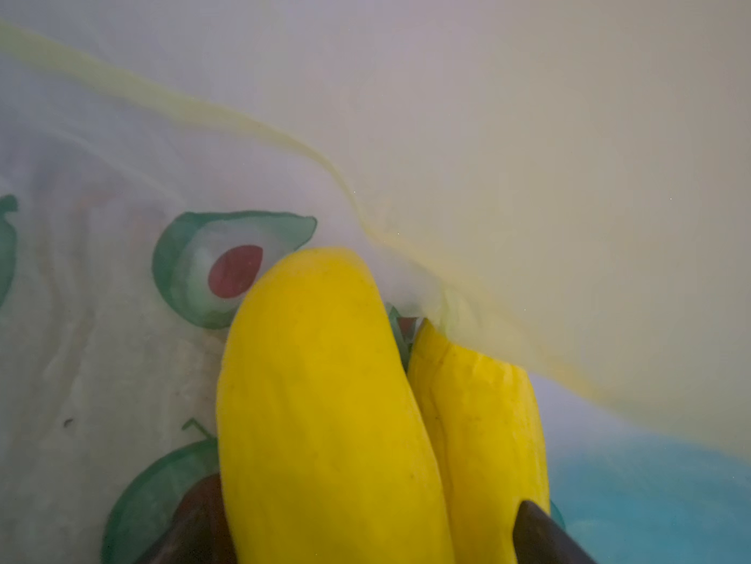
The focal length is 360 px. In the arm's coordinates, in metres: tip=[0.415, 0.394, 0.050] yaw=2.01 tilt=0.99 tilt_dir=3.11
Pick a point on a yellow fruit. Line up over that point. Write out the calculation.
Yellow fruit: at (330, 477)
Going straight down, the gripper lands at: (355, 522)
Error right in the image ≈ -0.017 m
Error up in the image ≈ 0.010 m
Image right, in the arm's axes = (cos(yaw), sin(yaw)) = (cos(2.01), sin(2.01)) = (-0.425, 0.905)
Image up, in the arm's axes = (-sin(yaw), cos(yaw)) = (-0.905, -0.425)
Move = error right · image right + error up · image up = -0.017 · (-0.425, 0.905) + 0.010 · (-0.905, -0.425) = (-0.002, -0.020) m
New position = tip + move = (0.415, 0.394) + (-0.002, -0.020) = (0.413, 0.374) m
Length of the move = √((-0.002)² + (-0.020)²) = 0.02010 m
Lined up before the move (within 0.02 m)? 0.02010 ≥ 0.02, so no
